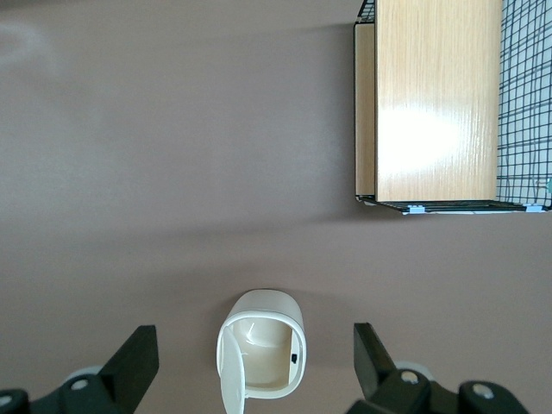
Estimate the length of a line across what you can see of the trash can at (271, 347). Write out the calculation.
Physical size: about 13.4 cm
Endpoints: (216, 356), (305, 343)
Size in pixels = sqrt((305 - 216)^2 + (356 - 343)^2) = 90 px
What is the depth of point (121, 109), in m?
0.602
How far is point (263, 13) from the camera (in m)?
0.581
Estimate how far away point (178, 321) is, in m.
0.628
